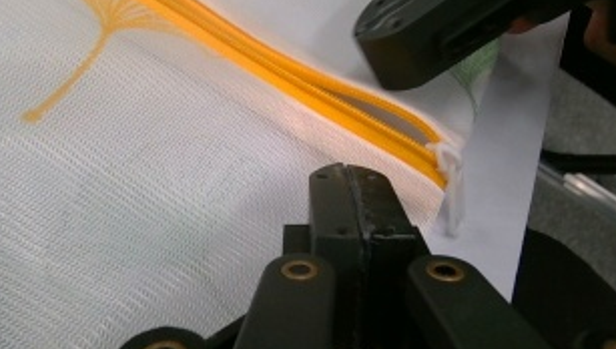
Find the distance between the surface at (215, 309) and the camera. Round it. 0.09 m
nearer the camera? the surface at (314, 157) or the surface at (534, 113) the surface at (314, 157)
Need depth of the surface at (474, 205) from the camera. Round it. 0.13 m
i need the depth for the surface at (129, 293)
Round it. 0.09 m
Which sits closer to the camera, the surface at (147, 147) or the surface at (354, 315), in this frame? the surface at (354, 315)
